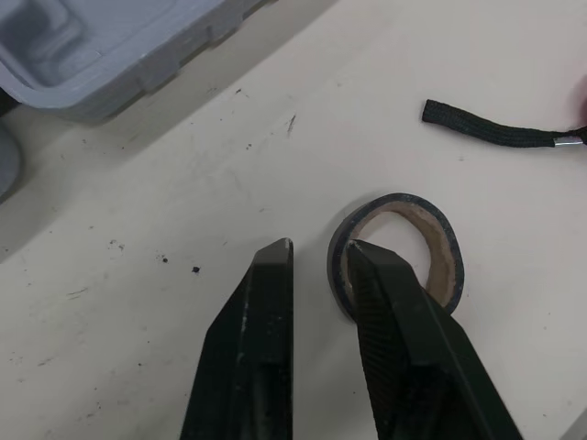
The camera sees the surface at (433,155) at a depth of 5 in.
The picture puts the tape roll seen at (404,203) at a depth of 4 in.
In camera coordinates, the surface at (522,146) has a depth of 5 in.
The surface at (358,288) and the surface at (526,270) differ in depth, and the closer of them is the surface at (358,288).
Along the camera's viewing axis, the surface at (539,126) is 5 in out.
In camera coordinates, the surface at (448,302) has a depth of 4 in.
